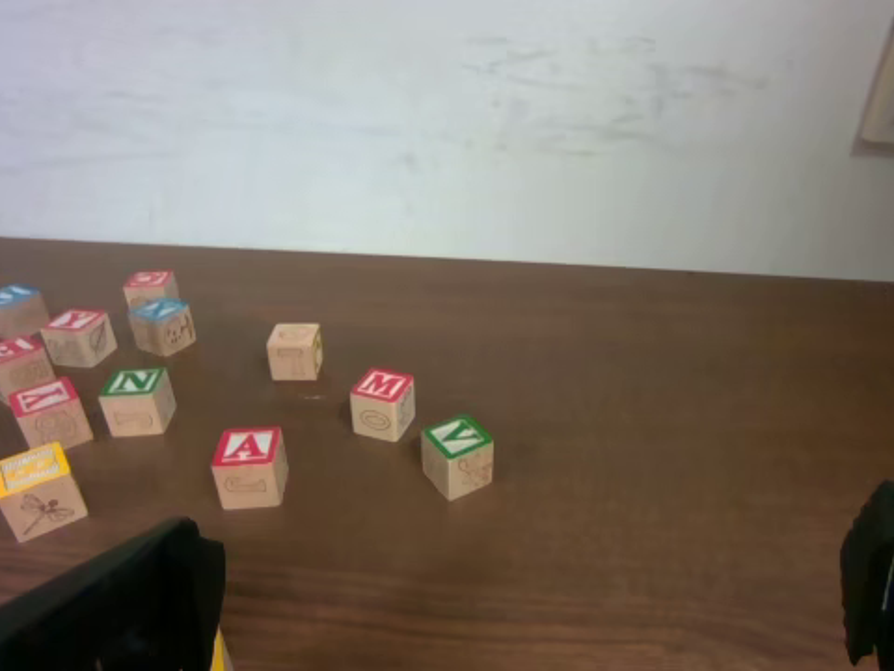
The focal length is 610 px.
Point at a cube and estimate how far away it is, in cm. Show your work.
Location: (36, 492)
Edge pixels: (21, 454), (51, 530)
Apparent size = √((51 − 21)² + (530 − 454)²) = 82 px
True size ≈ 4.1 cm
Depth = focal length × true size ÷ apparent size = 610 × 4.1 ÷ 82 = 30.5 cm
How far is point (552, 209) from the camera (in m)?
0.599
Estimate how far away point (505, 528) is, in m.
0.318
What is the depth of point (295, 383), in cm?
42.2
